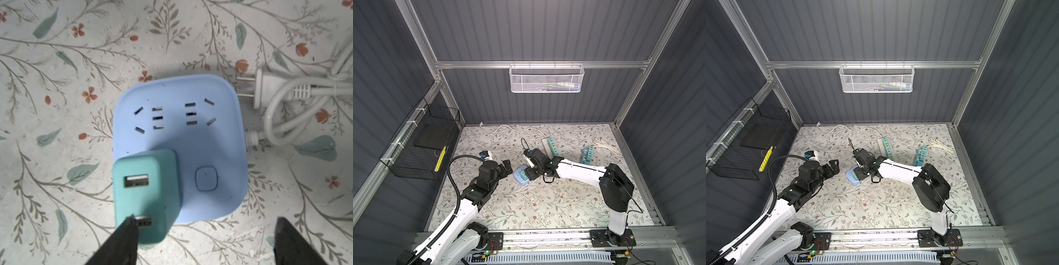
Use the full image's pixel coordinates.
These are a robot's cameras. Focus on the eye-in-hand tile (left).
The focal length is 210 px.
Operator: Would the hand remain short of the light blue square socket block @ <209, 129> following a 0.13m forward move along its axis?
(A) No
(B) Yes
Robot: A
Operator: How far away from the viewer does the teal plug @ <142, 186> sit?
(A) 0.102m
(B) 0.193m
Robot: A
Operator: To have my jaws aim straight at the teal plug @ <142, 186>, which way in my camera view: up or down?
(A) up
(B) down
Robot: A
